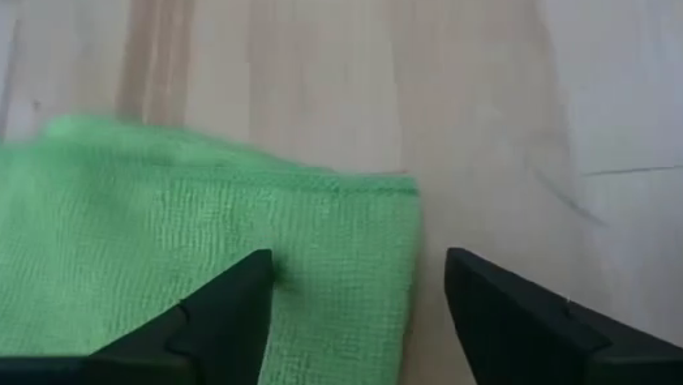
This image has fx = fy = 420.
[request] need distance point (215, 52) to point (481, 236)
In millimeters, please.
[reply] 106 mm
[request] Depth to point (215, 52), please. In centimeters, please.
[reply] 14.6 cm
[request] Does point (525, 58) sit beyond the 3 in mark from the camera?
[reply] Yes
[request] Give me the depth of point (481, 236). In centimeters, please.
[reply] 11.8 cm
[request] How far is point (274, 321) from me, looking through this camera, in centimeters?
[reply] 11.4 cm
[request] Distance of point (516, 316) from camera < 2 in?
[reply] No
